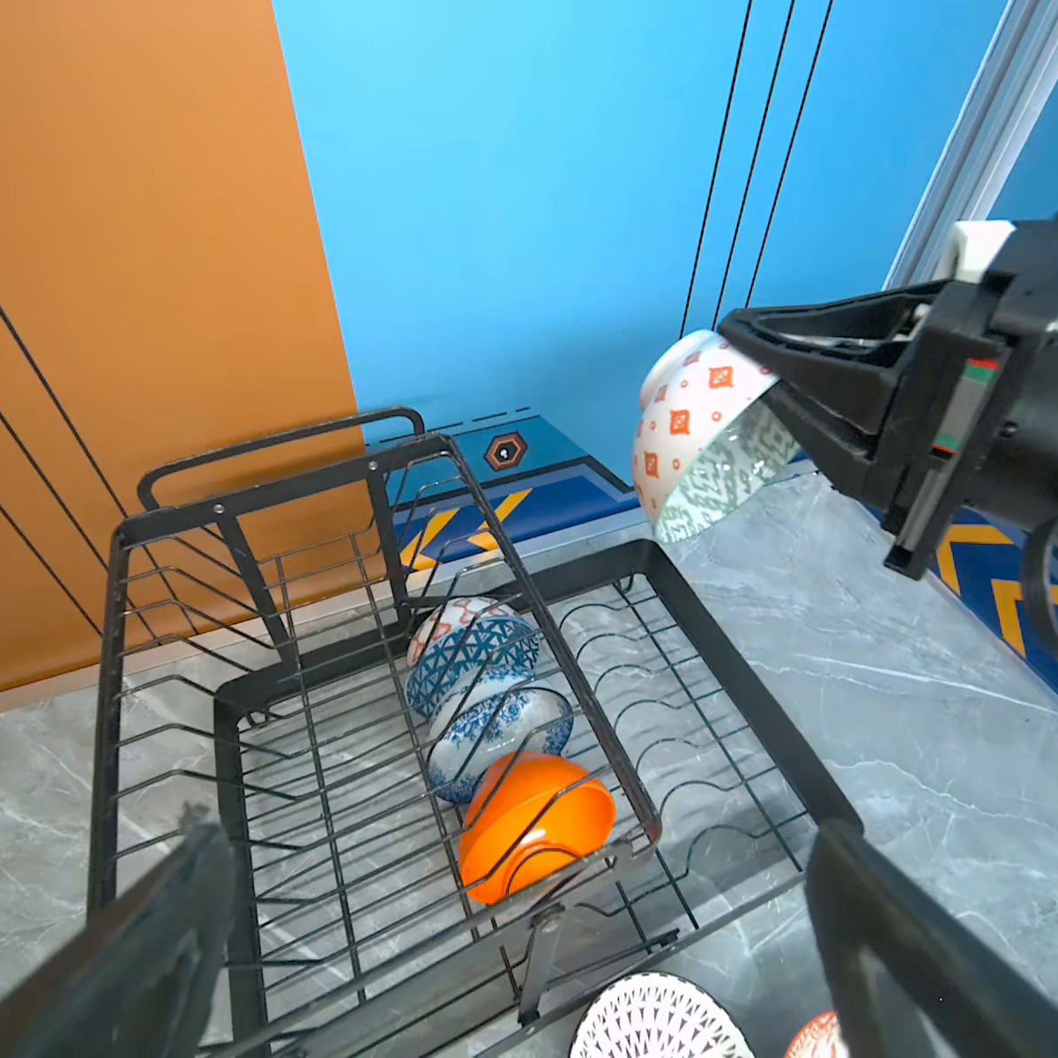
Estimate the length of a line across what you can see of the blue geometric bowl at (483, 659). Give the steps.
Actual size ≈ 5.2 cm
Edges: (457, 632), (486, 698)
Size in the image = √((486 - 457)² + (698 - 632)²) = 72 px
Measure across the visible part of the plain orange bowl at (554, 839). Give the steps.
Actual size ≈ 9.8 cm
Edges: (458, 851), (596, 780)
Size in the image = √((596 - 458)² + (851 - 780)²) = 155 px
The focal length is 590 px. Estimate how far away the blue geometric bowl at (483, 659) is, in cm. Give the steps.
Depth = focal length × actual size / size in the image = 590 × 5.2 / 72 = 42.6 cm
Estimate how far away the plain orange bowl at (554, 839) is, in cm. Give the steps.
Depth = focal length × actual size / size in the image = 590 × 9.8 / 155 = 37.3 cm
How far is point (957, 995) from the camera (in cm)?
6.7
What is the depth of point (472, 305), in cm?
49.1
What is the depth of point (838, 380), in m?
0.20
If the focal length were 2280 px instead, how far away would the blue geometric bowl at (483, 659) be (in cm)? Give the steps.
Depth = focal length × actual size / size in the image = 2280 × 5.2 / 72 = 164.7 cm
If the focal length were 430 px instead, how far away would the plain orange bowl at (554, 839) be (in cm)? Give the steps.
Depth = focal length × actual size / size in the image = 430 × 9.8 / 155 = 27.2 cm
